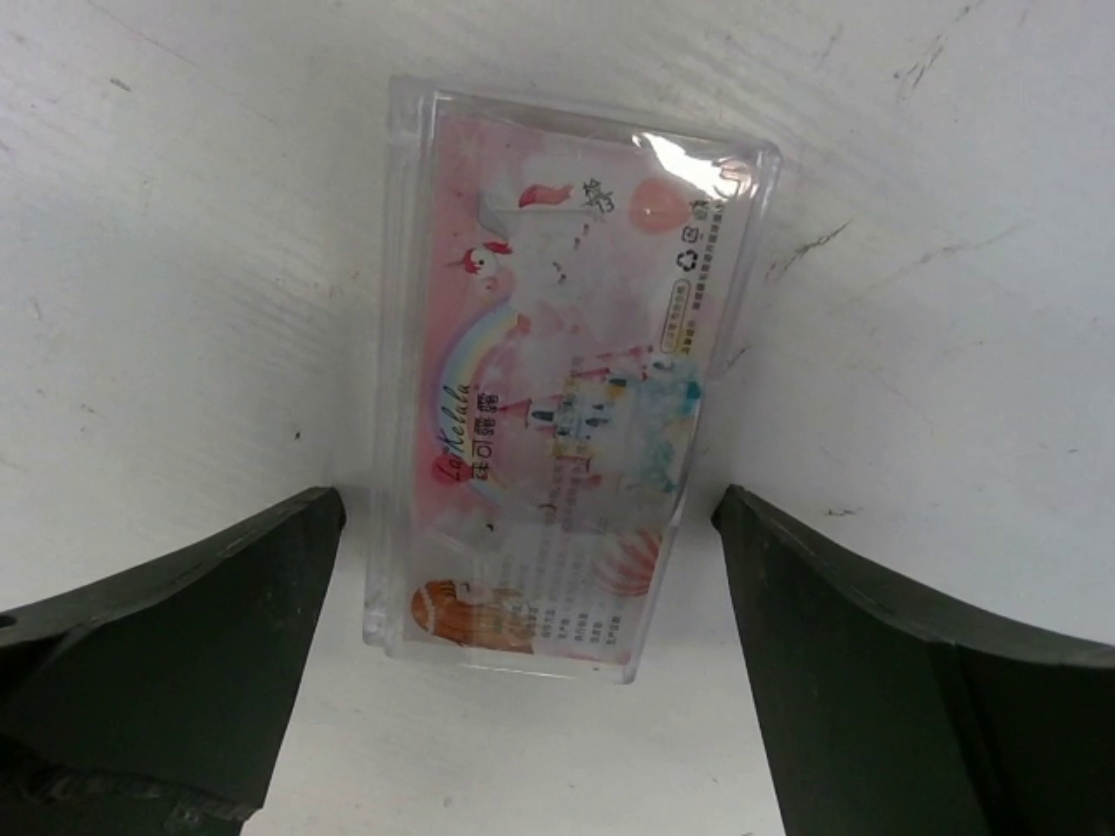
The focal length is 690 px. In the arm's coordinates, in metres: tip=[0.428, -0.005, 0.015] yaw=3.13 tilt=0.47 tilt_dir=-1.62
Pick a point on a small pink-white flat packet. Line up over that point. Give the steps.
Small pink-white flat packet: at (558, 410)
Spot straight below the gripper: (529, 503)
Offset right in the image ≈ 0.006 m
Offset up in the image ≈ 0.027 m
Image right, in the arm's axes = (cos(yaw), sin(yaw)) = (cos(3.13), sin(3.13)) = (-1.000, 0.012)
Image up, in the arm's axes = (-sin(yaw), cos(yaw)) = (-0.012, -1.000)
Move = offset right × image right + offset up × image up = 0.006 × (-1.000, 0.012) + 0.027 × (-0.012, -1.000) = (-0.006, -0.027) m
Target = tip + move = (0.428, -0.005) + (-0.006, -0.027) = (0.422, -0.032) m
Length of the move = √((-0.006)² + (-0.027)²) = 0.028 m
Lined up to begin with (within 0.02 m)? 0.028 ≥ 0.02, so no
